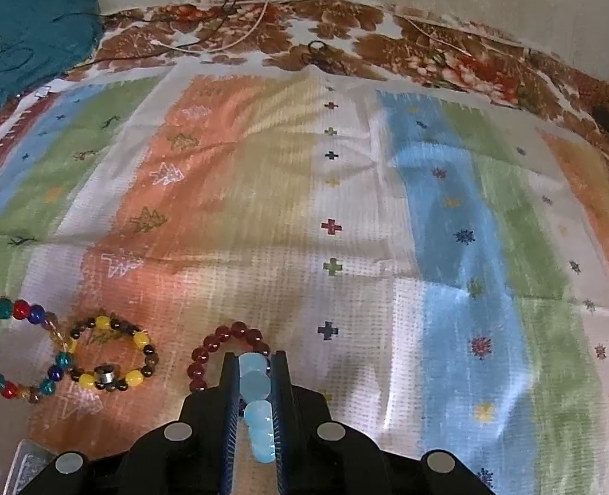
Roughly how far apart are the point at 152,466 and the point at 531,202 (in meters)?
0.514

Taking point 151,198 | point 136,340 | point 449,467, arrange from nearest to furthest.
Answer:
1. point 449,467
2. point 136,340
3. point 151,198

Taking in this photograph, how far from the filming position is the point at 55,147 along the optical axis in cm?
42.0

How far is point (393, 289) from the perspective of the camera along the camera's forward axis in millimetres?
296

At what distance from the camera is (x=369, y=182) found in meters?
0.392

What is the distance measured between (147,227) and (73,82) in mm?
520

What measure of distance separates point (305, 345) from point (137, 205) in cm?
23.8

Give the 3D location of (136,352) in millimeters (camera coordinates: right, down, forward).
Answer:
(-136, 85, 255)

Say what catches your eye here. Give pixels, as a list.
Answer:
- pale blue bead bracelet [258, 411]
- yellow-and-brown bracelet [114, 354]

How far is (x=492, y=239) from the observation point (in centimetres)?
35.6

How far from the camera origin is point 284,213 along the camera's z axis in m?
0.352

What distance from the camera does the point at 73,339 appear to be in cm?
24.6

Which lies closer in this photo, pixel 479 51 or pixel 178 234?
pixel 178 234

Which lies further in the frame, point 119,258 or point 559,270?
point 559,270

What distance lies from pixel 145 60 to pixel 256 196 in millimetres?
500

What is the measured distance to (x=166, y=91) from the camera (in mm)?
509

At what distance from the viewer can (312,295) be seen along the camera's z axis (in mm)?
297

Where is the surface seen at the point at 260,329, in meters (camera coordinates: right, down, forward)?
(-0.035, 0.066, 0.277)
